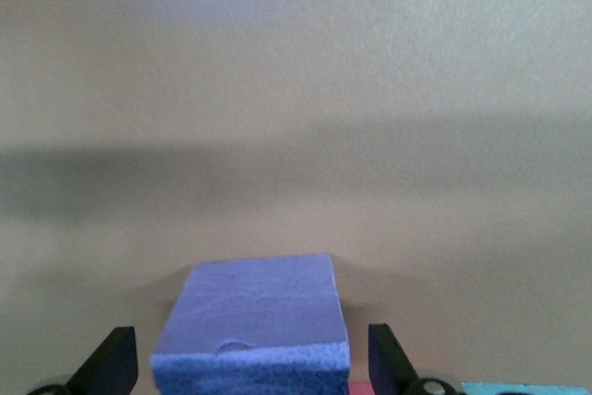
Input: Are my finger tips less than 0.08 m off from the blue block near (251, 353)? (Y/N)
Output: Y
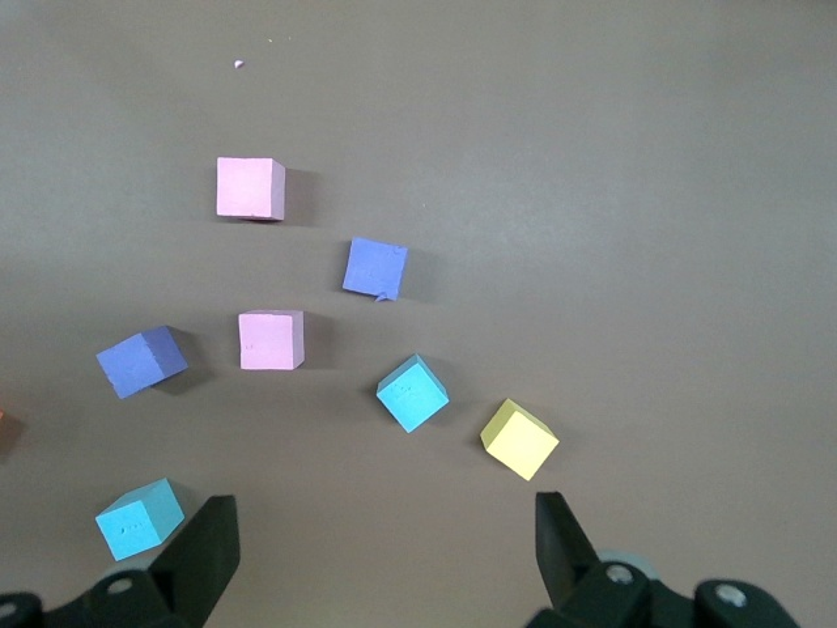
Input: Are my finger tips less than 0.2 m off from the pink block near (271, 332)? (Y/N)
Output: N
